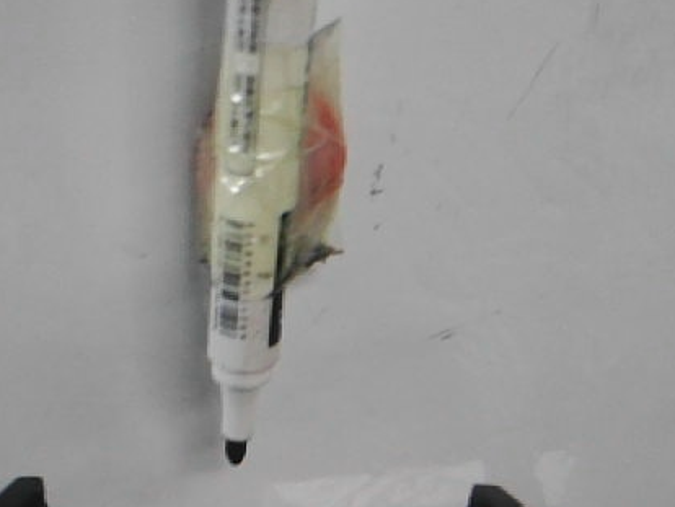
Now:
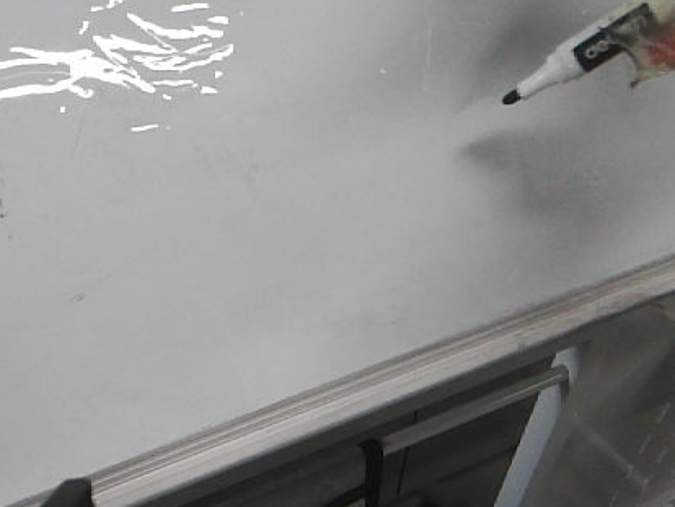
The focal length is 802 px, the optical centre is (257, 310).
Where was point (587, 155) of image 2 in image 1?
out of view
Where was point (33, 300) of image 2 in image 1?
[379, 327]
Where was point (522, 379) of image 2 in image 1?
out of view
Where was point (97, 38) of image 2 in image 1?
out of view
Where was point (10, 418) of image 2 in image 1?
[297, 481]
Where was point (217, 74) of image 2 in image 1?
out of view
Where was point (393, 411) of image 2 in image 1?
out of view
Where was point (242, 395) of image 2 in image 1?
out of view
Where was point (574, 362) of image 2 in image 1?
out of view
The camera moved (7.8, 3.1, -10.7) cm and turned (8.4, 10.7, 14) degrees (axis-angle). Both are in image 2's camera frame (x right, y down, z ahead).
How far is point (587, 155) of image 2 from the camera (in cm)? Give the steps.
Same point in image 1: out of view, so can't triangulate
Estimated depth ≈ 36.8 cm
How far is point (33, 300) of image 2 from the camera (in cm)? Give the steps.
Same point in image 1: (379, 327)
Lens distortion: small
Corrected for the turn = (379, 327) rotated by (-8.4, -10.7, -14) degrees = (245, 432)
Shift in x = 245 − 33 = 212 px
Pixels from centre = 245 − 257 = -12 px
Depth = (focal length × move right − pixels from centre × move ahead) / shift = (802 × 7.8 − (-12) × (-10.7)) / 212 = (6255.6 − 128.4) / 212 = 6127.2 / 212 = 28.9 cm
